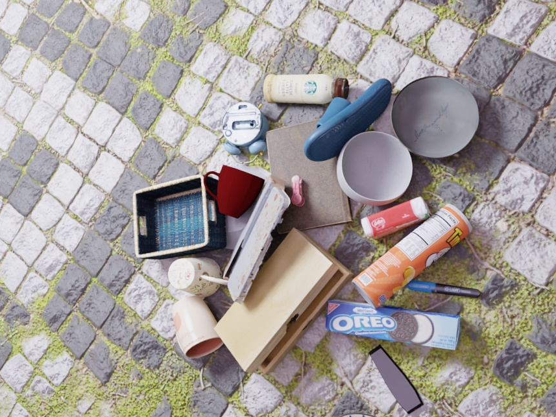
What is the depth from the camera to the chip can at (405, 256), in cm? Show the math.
Edges: (362, 296), (463, 214)
Physical span parallel to the image plane ≈ 22.3 cm
Apparent span = √((463 − 362)² + (296 − 214)²) = 130 px
Focal length ≈ 600 px
Depth = focal length × physical span ÷ apparent span = 600 × 22.3 ÷ 130 = 102.9 cm
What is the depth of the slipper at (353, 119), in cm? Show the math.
Edges: (386, 78), (307, 158)
Physical span parallel to the image plane ≈ 20.2 cm
Apparent span = √((386 − 307)² + (158 − 78)²) = 112 px
Depth = focal length × physical span ÷ apparent span = 600 × 20.2 ÷ 112 = 108.2 cm
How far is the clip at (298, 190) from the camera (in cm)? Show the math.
Edges: (295, 175), (298, 206)
Physical span parallel to the image plane ≈ 6.0 cm
Apparent span = √((298 − 295)² + (206 − 175)²) = 31 px
Depth = focal length × physical span ÷ apparent span = 600 × 6.0 ÷ 31 = 116.1 cm
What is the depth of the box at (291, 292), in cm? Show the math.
Edges: (325, 250), (234, 358)
Physical span parallel to the image plane ≈ 25.8 cm
Apparent span = √((325 − 234)² + (358 − 250)²) = 141 px
Depth = focal length × physical span ÷ apparent span = 600 × 25.8 ÷ 141 = 109.8 cm
